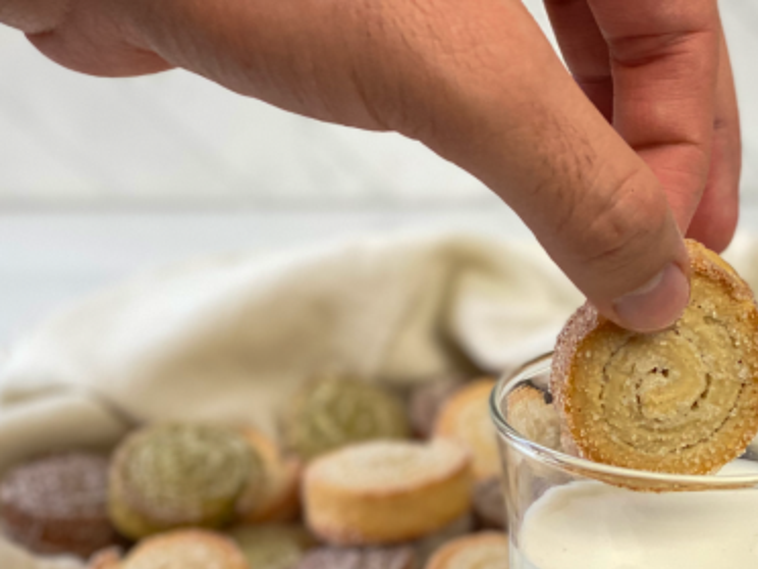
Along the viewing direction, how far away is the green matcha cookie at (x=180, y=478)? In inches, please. 23.1 in
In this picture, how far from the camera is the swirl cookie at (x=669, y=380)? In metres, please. 0.392 m
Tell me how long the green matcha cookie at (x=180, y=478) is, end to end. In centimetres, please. 4.2 cm
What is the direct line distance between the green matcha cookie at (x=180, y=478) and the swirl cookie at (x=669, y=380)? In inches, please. 9.0 in
